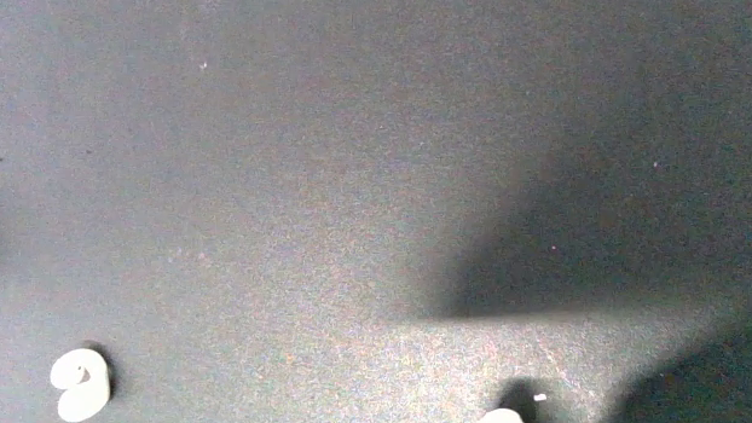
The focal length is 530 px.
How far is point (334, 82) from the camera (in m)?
0.14
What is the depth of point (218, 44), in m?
0.16
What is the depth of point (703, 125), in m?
0.10
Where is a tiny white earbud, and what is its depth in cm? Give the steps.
Location: (86, 393)
Edge pixels: (73, 349), (89, 417)
Apparent span = sqrt((89 - 73)**2 + (417 - 349)**2) = 70 px
Actual span ~ 2.7 cm
Depth = focal length * actual span / apparent span = 530 * 2.7 / 70 = 20.4 cm
